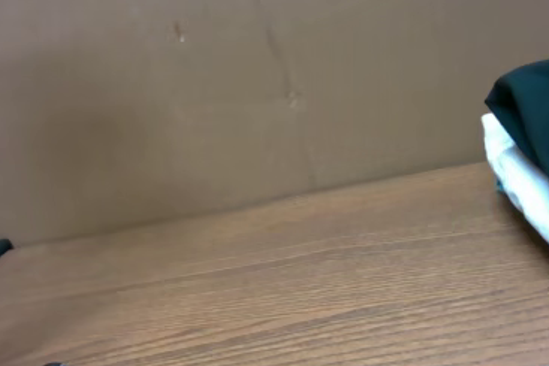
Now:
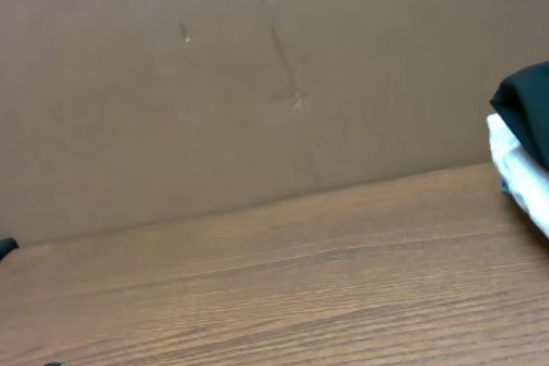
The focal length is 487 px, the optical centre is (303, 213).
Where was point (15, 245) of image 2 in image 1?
[10, 246]
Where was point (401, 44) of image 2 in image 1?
[396, 43]
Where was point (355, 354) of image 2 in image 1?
[350, 354]
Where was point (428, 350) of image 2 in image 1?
[423, 349]
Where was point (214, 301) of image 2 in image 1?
[210, 301]
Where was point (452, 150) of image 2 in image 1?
[447, 149]
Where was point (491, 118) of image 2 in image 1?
[486, 118]
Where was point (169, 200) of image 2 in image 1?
[165, 201]
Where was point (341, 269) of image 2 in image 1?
[337, 269]
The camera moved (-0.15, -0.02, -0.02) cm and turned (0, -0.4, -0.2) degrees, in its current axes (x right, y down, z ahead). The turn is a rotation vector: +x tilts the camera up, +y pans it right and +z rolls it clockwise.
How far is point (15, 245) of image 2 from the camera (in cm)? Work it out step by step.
Match in image 1: (10, 246)
Lens distortion: small
With the camera's turn undone = (10, 246) rotated by (0, 0.4, 0.2) degrees = (14, 245)
Disparity in x = 14 − 15 = -1 px, too small to triangulate
Depth ≈ 77.1 cm
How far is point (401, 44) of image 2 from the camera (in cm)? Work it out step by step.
Match in image 1: (396, 43)
Lens distortion: small
With the camera's turn undone = (396, 43) rotated by (0, 0.4, 0.2) degrees = (400, 43)
Disparity in x = 400 − 401 = -1 px, too small to triangulate
Depth ≈ 54.1 cm
